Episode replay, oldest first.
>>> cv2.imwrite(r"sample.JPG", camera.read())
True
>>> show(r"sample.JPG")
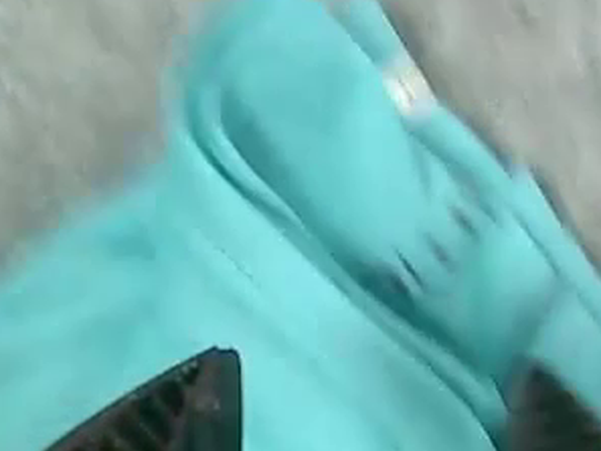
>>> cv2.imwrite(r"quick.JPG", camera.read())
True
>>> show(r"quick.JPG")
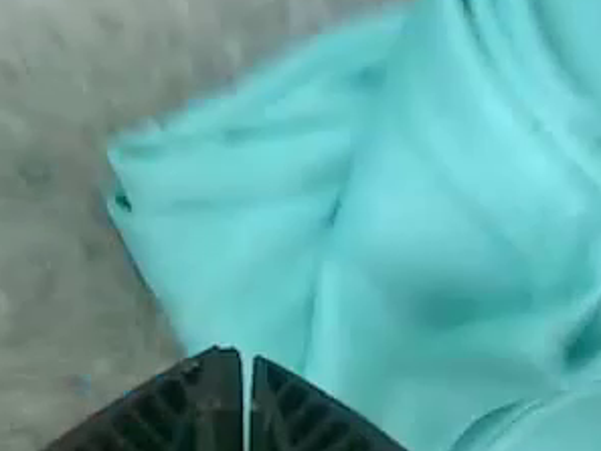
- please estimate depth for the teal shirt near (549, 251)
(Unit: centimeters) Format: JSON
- {"result_cm": 17.4}
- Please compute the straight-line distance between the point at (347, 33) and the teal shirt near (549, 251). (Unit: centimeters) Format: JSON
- {"result_cm": 5.7}
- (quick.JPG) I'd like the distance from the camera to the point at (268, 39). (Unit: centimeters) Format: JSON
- {"result_cm": 17.7}
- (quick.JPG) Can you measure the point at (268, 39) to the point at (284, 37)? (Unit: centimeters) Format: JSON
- {"result_cm": 0.3}
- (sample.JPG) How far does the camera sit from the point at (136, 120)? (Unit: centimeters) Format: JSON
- {"result_cm": 21.4}
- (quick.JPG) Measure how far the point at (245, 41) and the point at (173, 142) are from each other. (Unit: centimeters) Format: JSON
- {"result_cm": 2.4}
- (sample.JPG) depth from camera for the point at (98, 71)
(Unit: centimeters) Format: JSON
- {"result_cm": 21.3}
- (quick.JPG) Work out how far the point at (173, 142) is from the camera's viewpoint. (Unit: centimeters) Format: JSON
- {"result_cm": 18.0}
